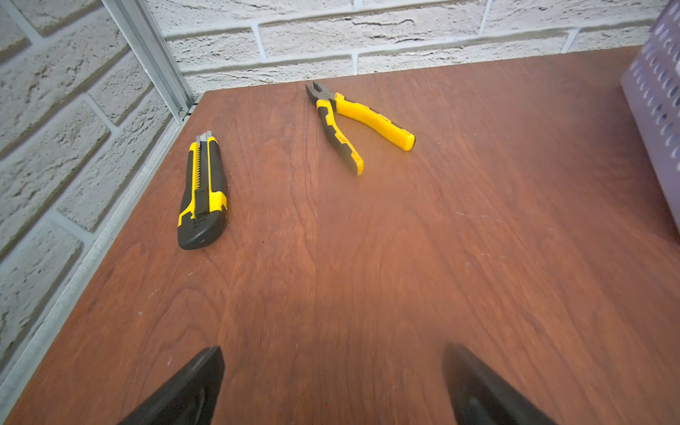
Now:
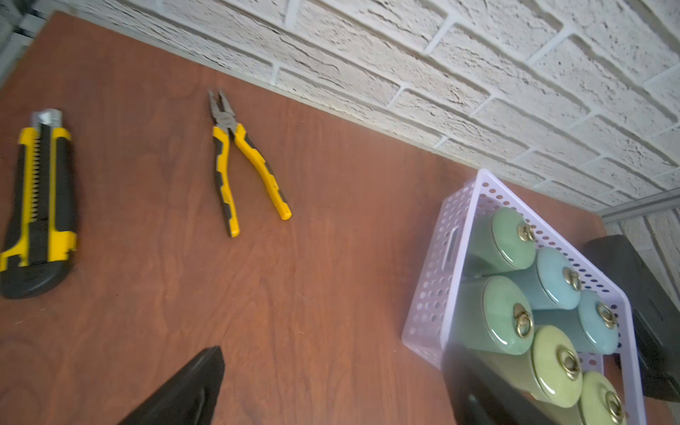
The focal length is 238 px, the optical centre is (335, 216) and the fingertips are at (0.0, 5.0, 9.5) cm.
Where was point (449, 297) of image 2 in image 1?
out of view
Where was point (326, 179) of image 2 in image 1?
[438, 110]
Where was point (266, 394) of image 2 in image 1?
[469, 339]
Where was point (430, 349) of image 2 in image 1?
out of view
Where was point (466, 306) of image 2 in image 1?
out of view
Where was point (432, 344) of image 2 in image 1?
out of view
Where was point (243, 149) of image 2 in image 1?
[346, 107]
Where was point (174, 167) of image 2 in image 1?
[292, 142]
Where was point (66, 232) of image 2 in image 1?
[219, 192]
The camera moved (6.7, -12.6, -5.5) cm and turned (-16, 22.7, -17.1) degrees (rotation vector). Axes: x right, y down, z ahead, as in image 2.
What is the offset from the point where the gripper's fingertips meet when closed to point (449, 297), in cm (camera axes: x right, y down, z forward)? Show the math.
In image 1: out of view, so can't triangulate
Estimated depth ≈ 26.1 cm
Right of the camera ≈ 12.5 cm
Down from the camera ≈ 8.3 cm
Offset = (right, down, depth) − fingertips = (12.5, 8.3, 26.1) − (0.0, 5.0, 9.5) = (12.5, 3.3, 16.6) cm
Would the fingertips close on that exact spot? no
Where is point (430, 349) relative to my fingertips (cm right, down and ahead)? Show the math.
In image 1: out of view, so can't triangulate
Estimated depth ≈ 25.4 cm
Right of the camera ≈ 10.1 cm
Down from the camera ≈ 13.2 cm
Offset = (right, down, depth) − fingertips = (10.1, 13.2, 25.4) − (0.0, 5.0, 9.5) = (10.1, 8.2, 15.9) cm
Would the fingertips close on that exact spot? no
